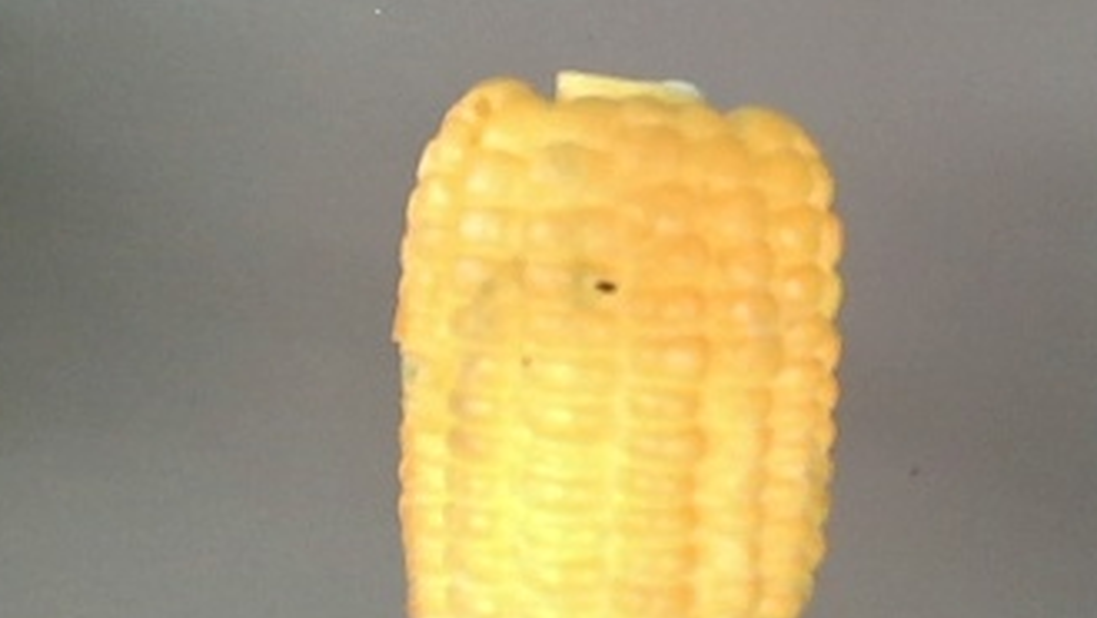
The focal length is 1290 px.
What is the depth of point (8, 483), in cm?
55.8
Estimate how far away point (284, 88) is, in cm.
49.9
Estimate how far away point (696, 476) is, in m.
0.12
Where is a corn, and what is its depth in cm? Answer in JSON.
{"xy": [616, 260], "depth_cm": 11.8}
